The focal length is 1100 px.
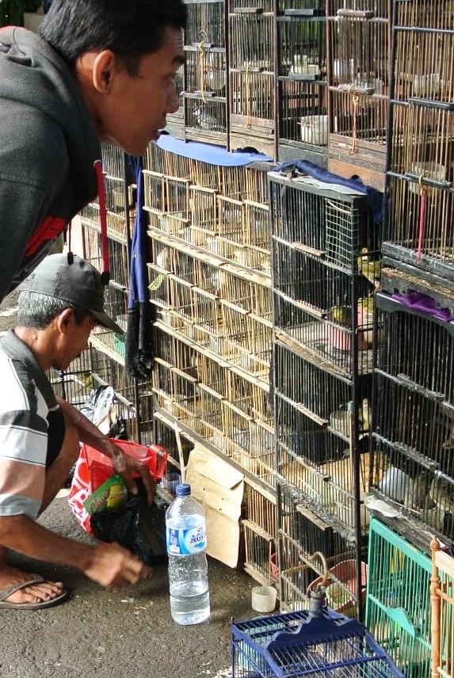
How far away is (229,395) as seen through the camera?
4651 mm

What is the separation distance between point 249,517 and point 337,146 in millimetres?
1641

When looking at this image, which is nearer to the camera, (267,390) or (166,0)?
(166,0)

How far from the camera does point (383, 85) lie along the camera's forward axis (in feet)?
11.6

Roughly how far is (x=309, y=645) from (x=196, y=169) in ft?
7.15

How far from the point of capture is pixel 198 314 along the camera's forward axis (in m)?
4.81

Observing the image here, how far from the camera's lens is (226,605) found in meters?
4.30

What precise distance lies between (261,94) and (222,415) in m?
1.38

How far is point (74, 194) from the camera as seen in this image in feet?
7.91

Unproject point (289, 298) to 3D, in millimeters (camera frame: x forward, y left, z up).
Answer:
(3889, -217, 141)

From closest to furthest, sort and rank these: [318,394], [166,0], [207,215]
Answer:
1. [166,0]
2. [318,394]
3. [207,215]

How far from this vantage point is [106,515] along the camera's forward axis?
468 cm

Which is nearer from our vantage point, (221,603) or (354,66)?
(354,66)

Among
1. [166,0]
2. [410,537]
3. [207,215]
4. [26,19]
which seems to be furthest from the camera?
[26,19]

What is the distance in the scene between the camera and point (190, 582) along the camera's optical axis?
4229mm

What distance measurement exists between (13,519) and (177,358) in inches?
57.8

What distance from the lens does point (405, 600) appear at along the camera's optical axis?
3401 mm

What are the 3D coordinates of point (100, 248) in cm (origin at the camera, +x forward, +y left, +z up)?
(561, 65, 46)

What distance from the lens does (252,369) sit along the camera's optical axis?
4362 millimetres

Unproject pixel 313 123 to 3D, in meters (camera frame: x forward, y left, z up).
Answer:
(3.91, -0.30, 0.75)

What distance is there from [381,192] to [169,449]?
2.23 metres

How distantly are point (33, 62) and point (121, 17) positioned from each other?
0.21 metres

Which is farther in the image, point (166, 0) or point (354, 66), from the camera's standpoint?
point (354, 66)
